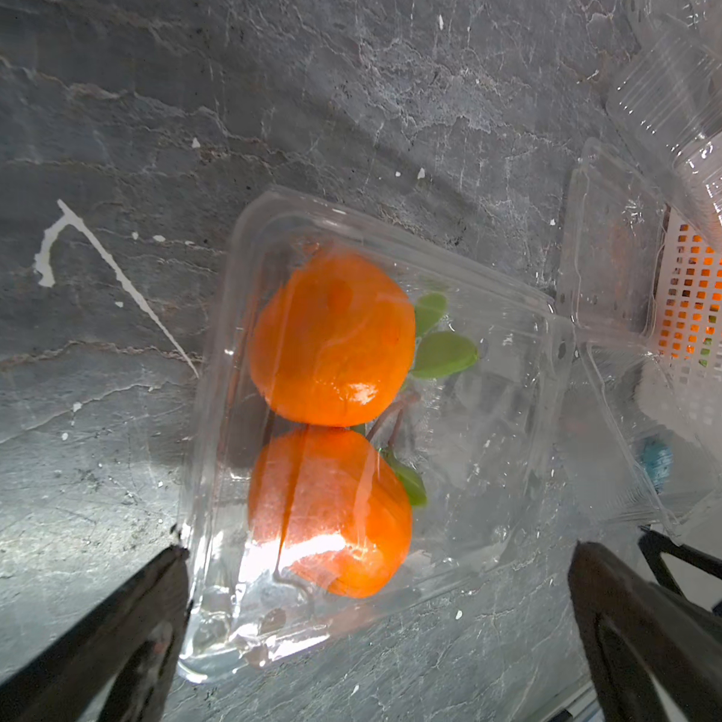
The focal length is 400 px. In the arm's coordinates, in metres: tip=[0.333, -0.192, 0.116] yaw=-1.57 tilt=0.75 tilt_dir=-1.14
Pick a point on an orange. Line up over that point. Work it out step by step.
Orange: pixel (331, 515)
Spot straight below the gripper: (228, 437)
Error right in the picture ~ 0.012 m
Error up in the picture ~ -0.010 m
Picture right, in the arm's axes = (cos(yaw), sin(yaw)) = (cos(-1.57), sin(-1.57)) = (0.001, -1.000)
Picture up, in the arm's axes = (-sin(yaw), cos(yaw)) = (1.000, 0.001)
Move = error right * picture right + error up * picture up = 0.012 * (0.001, -1.000) + (-0.010) * (1.000, 0.001) = (-0.010, -0.012) m
New position = tip + move = (0.333, -0.192) + (-0.010, -0.012) = (0.323, -0.204) m
Length of the move = sqrt((-0.010)**2 + (-0.012)**2) = 0.016 m
Lined up already (within 0.02 m)? 0.016 < 0.02, so yes
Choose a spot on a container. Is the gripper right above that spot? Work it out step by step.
Container: pixel (467, 425)
Spot straight below the gripper: (228, 437)
Error right in the picture ~ 0.160 m
Error up in the picture ~ -0.034 m, after correcting for the viewing angle (in raw pixels, the point is above the landing spot)
Picture right, in the arm's axes = (cos(yaw), sin(yaw)) = (cos(-1.57), sin(-1.57)) = (0.001, -1.000)
Picture up, in the arm's axes = (-sin(yaw), cos(yaw)) = (1.000, 0.001)
Move = error right * picture right + error up * picture up = 0.160 * (0.001, -1.000) + (-0.034) * (1.000, 0.001) = (-0.034, -0.160) m
New position = tip + move = (0.333, -0.192) + (-0.034, -0.160) = (0.299, -0.352) m
Length of the move = sqrt((-0.034)**2 + (-0.160)**2) = 0.164 m
Lined up (within 0.02 m)? 0.164 >= 0.02, so no
